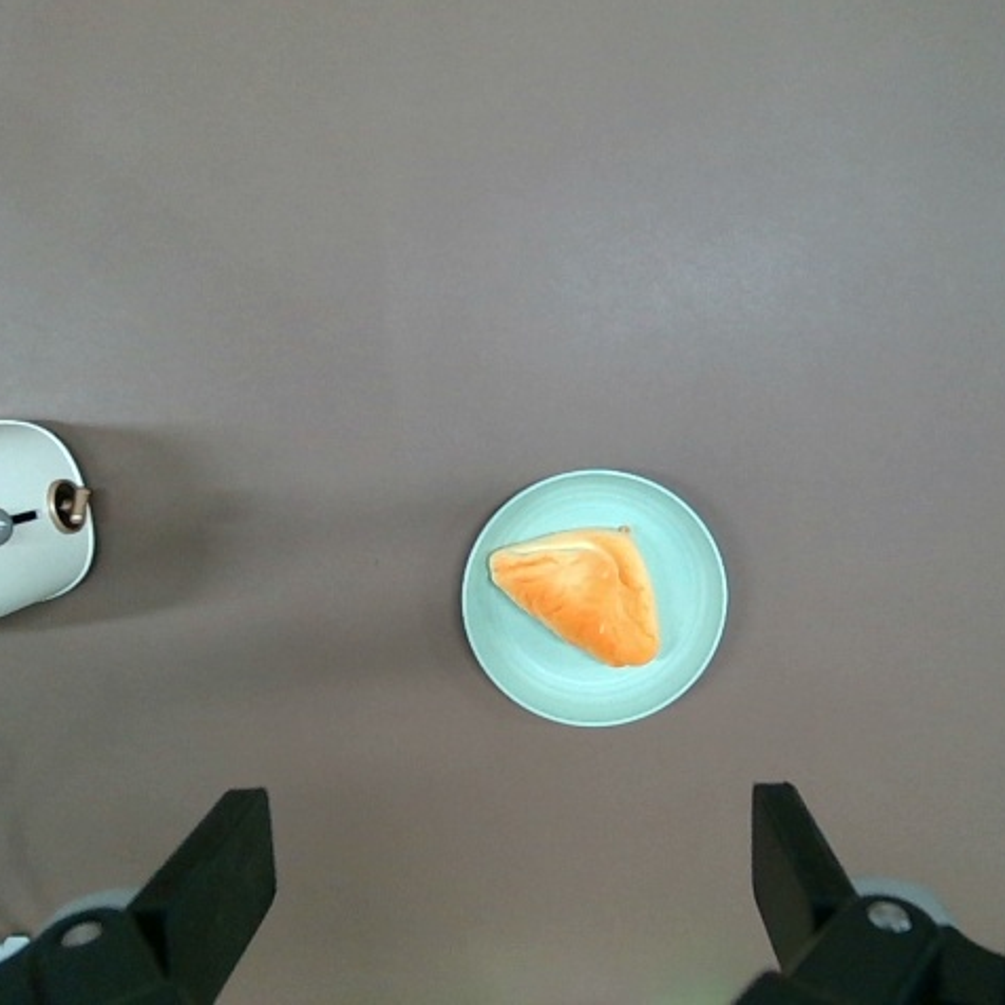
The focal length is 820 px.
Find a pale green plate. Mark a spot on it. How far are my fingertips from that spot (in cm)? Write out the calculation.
Where the fingertips would meet: at (519, 779), depth ≈ 15.5 cm
Pale green plate: at (558, 683), depth ≈ 63.4 cm
Forward = object depth - fingertip depth = 63.4 - 15.5 = 47.9 cm
Right of the fingertips ≈ 0.0 cm
Down from the fingertips ≈ 8.9 cm
Distance = √(forward² + right² + down²) = √(47.9² + 0.0² + 8.9²) = 48.7 cm
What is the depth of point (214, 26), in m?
0.57
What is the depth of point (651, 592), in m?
0.62
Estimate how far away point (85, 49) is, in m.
0.57
